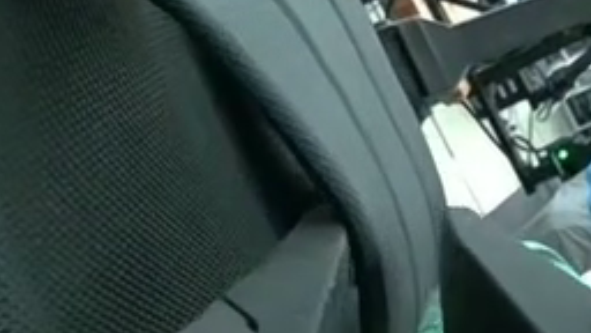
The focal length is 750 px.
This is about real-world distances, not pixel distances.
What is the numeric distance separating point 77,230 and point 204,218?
0.025m

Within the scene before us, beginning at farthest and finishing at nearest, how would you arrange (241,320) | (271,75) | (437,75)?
1. (437,75)
2. (271,75)
3. (241,320)

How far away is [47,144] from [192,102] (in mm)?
28

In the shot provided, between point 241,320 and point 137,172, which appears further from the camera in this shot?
point 137,172

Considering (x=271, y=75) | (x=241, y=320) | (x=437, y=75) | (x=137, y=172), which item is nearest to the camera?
(x=241, y=320)

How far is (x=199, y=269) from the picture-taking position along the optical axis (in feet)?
0.473

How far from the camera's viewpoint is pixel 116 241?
136mm

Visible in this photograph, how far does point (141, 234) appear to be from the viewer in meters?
0.139

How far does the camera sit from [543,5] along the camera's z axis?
26.31 inches

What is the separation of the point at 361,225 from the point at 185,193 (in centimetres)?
4.7

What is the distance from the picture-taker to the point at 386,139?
13.3 centimetres

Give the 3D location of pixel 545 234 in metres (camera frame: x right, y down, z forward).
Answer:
(0.671, 0.181, 1.983)

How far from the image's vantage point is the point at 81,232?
0.433 feet

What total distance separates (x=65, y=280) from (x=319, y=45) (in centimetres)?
5.8

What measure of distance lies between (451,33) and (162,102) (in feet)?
1.748

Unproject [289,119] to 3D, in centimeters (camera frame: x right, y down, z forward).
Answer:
(-0.1, -0.7, 10.7)

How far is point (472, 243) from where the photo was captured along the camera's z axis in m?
0.088

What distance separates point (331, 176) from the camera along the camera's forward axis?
0.108m

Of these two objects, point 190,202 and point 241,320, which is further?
point 190,202

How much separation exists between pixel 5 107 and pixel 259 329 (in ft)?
0.248

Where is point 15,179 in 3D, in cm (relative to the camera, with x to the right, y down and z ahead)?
(-4.6, 0.2, 12.5)

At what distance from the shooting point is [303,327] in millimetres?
69

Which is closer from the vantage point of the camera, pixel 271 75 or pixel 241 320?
pixel 241 320
